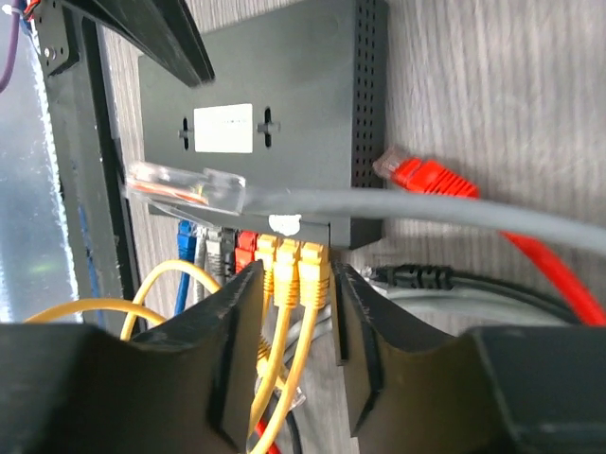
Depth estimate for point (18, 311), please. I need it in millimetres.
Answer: around 611 mm
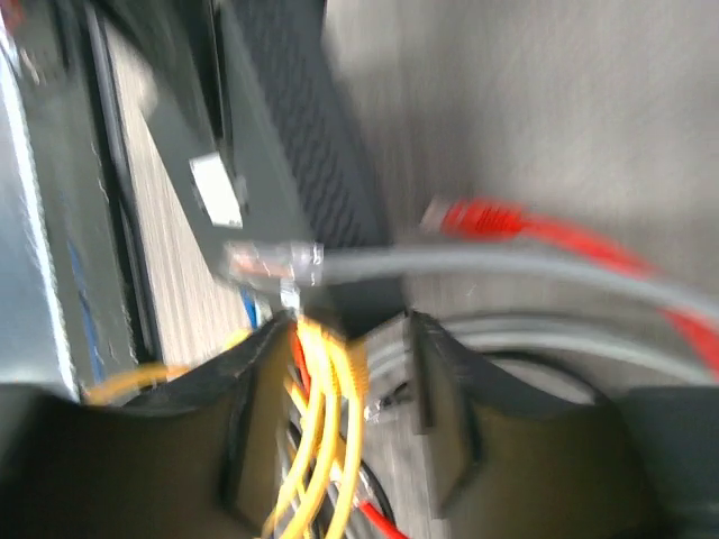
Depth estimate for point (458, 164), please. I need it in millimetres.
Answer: around 199 mm
